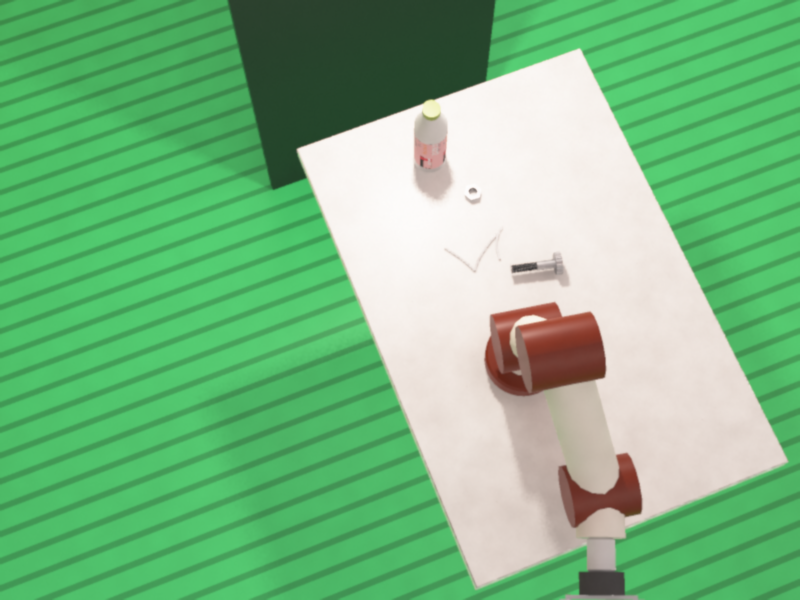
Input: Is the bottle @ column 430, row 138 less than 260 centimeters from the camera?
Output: Yep.
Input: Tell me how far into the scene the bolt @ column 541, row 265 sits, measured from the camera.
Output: 214 centimeters.
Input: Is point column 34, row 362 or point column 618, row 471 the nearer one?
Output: Point column 618, row 471.
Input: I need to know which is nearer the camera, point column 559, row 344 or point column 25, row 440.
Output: Point column 559, row 344.
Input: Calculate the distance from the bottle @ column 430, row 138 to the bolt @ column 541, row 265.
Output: 28 centimeters.
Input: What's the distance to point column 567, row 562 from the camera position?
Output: 287 centimeters.
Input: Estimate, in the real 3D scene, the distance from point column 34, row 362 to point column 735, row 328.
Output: 165 centimeters.
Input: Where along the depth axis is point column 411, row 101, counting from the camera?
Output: 303 centimeters.
